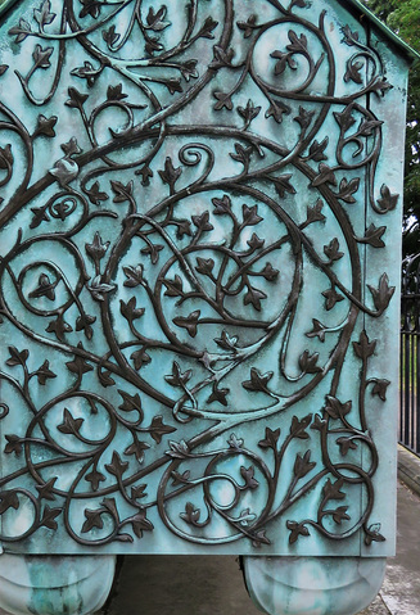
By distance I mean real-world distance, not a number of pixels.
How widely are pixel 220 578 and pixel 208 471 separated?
6.10ft

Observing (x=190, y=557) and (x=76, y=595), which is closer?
(x=76, y=595)

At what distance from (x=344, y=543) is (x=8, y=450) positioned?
1029 millimetres

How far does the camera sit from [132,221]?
181cm

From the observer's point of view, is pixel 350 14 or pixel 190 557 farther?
pixel 190 557

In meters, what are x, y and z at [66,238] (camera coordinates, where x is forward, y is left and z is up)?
(1.80, 0.41, 0.20)

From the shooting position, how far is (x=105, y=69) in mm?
1818

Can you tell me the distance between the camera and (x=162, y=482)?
1.80m

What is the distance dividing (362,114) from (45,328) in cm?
108

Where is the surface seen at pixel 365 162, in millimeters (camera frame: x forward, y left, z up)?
(1839, -435, 405)

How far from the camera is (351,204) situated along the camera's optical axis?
1841mm

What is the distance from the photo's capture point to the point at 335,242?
1825 millimetres

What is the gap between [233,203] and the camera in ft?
6.03

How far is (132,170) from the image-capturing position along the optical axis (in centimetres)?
182

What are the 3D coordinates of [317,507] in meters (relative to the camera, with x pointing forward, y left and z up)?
(1.84, -0.32, -0.59)

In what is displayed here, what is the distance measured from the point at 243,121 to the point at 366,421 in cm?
93

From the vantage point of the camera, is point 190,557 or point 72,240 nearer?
point 72,240

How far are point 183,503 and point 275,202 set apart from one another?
913mm

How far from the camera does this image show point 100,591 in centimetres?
186

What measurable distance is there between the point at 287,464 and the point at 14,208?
1077 mm

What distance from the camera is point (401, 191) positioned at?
1.92 metres
